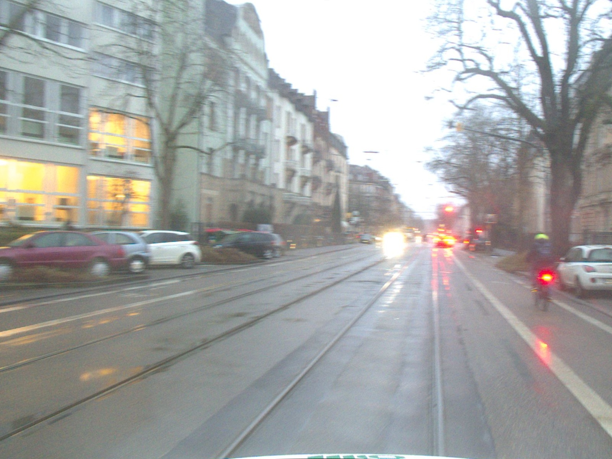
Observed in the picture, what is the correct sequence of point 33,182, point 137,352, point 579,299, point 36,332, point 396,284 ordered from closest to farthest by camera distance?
1. point 137,352
2. point 36,332
3. point 579,299
4. point 396,284
5. point 33,182

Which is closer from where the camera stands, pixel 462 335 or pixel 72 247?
pixel 462 335

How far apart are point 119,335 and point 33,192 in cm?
2289

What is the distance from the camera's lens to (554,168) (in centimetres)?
2424

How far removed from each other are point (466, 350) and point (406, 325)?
2.10 meters

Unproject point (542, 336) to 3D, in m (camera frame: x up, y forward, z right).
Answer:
(-1.62, 9.74, 3.76)

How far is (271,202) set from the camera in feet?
188

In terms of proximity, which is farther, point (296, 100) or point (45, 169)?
point (296, 100)

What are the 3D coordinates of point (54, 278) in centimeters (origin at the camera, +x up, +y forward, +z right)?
(-117, 1575, -633)

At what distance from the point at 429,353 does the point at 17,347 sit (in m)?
5.14

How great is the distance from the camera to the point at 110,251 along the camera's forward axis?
1877 centimetres

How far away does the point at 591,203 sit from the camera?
190 ft

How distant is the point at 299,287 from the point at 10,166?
57.9 feet

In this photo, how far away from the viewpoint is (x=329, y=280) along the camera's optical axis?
20160 millimetres

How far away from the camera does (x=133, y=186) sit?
34272 millimetres

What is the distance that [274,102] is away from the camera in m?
65.0

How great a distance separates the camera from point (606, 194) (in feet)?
173

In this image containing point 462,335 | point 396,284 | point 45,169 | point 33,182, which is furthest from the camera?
point 33,182

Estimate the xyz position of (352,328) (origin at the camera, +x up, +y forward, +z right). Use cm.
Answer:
(-151, 980, 75)

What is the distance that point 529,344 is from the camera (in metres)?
8.93

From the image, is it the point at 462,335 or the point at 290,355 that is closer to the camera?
the point at 290,355

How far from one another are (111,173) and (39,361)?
31080 mm

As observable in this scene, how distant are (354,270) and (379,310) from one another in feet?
42.8
